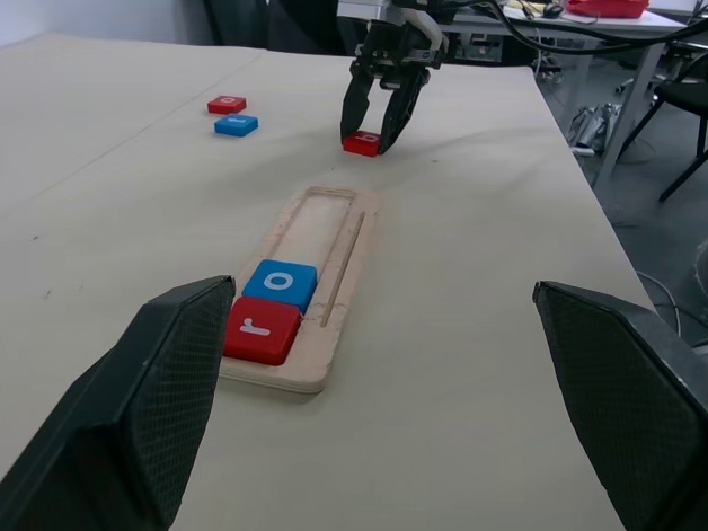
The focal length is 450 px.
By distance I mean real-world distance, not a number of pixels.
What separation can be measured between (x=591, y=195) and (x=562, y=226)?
64 millimetres

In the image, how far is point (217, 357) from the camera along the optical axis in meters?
0.090

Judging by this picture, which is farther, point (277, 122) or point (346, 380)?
point (277, 122)

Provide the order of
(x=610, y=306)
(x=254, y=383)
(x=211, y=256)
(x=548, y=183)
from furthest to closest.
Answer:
(x=548, y=183) > (x=211, y=256) > (x=254, y=383) > (x=610, y=306)

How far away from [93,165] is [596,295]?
15.04 inches

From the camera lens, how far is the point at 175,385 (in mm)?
69

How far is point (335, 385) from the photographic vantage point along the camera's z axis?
0.189 m

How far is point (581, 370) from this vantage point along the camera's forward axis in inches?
3.31

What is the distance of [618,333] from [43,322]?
23.8 centimetres

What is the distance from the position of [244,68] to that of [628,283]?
55.0cm

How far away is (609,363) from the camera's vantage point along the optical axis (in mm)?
75

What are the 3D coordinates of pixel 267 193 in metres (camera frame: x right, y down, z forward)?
(-0.063, -0.053, 0.326)

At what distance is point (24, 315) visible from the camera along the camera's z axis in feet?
0.704

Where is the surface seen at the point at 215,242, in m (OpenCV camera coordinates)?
(-0.085, -0.014, 0.272)

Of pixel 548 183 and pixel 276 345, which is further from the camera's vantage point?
pixel 548 183

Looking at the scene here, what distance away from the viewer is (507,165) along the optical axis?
0.379m

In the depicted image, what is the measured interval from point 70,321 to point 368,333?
144 millimetres

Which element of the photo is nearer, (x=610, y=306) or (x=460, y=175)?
(x=610, y=306)

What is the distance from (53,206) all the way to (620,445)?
0.344 meters

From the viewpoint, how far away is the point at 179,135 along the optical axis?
0.409 metres

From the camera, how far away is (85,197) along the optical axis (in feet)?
1.018

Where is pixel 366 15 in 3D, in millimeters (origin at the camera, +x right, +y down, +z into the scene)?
(9, -181, 318)

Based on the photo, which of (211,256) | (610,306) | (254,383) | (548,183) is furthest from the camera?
(548,183)
